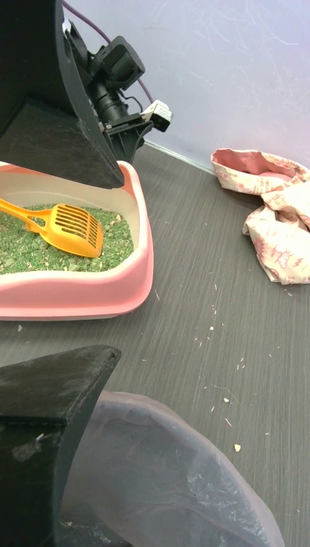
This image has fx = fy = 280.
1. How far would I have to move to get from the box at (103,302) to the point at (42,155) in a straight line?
11.7 in
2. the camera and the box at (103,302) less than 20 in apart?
yes
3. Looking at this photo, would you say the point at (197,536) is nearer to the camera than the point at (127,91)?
yes
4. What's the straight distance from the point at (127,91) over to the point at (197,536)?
35.4 in
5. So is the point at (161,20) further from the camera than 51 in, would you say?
no
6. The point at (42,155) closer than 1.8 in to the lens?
no
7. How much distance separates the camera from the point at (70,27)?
18.4 in
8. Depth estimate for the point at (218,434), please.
16.9 in
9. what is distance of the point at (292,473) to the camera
16.7 in
